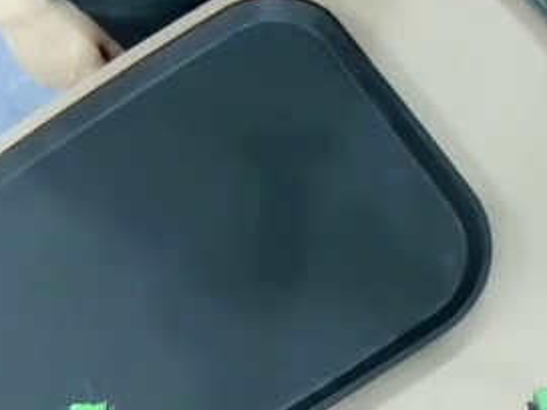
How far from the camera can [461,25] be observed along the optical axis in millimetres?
465

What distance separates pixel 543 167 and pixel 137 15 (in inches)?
12.89

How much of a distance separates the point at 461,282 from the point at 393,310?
42 millimetres

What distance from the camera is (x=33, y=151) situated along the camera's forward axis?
0.495 metres

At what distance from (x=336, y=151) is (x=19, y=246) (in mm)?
221

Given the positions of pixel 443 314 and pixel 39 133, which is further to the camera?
pixel 39 133

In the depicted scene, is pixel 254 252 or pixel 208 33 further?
pixel 208 33

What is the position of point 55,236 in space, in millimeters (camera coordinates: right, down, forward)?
(-145, 20, 470)

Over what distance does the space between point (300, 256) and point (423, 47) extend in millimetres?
161

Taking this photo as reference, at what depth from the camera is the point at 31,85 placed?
1.652m

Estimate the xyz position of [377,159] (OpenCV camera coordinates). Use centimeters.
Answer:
(6.3, -2.8, 44.0)

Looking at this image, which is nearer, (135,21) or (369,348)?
(369,348)

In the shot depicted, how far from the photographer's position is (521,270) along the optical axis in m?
0.399

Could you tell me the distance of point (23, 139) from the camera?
492 mm

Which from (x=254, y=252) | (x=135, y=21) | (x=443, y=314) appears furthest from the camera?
(x=135, y=21)

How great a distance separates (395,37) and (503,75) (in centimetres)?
7.7

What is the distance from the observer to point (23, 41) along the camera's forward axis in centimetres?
55.2

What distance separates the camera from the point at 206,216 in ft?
1.478

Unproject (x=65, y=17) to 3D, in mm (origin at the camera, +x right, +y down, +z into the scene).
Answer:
(-167, -149, 554)

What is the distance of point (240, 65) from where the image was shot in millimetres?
485

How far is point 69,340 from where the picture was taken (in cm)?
44.1

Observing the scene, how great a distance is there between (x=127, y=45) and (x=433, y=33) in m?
0.259

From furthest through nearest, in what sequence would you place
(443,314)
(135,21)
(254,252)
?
(135,21), (254,252), (443,314)
